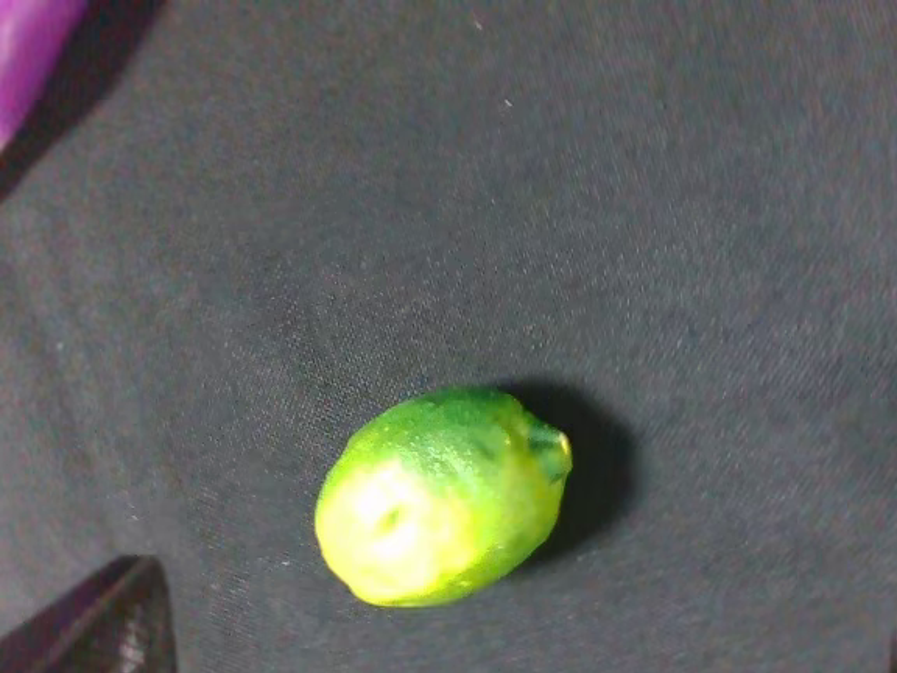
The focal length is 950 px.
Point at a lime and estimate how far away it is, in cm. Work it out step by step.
Location: (441, 494)
Endpoints: (323, 555), (565, 434)
Size in pixels = √((565 − 323)² + (555 − 434)²) = 271 px
Real size ≈ 8.3 cm
Depth = focal length × real size / size in pixels = 950 × 8.3 / 271 = 29.1 cm
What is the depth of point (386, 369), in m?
0.332
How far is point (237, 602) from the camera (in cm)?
35.3
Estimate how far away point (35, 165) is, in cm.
35.1
